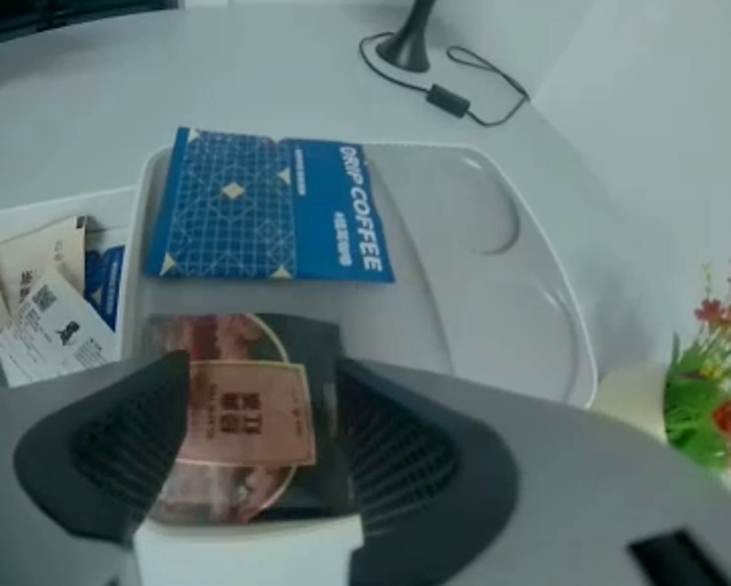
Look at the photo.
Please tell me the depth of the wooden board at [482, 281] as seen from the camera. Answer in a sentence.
This photo doesn't show any wooden board.

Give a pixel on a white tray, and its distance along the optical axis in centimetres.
[501, 273], 18.7 cm

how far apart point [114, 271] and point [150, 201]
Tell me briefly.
Looks like 6.1 cm.

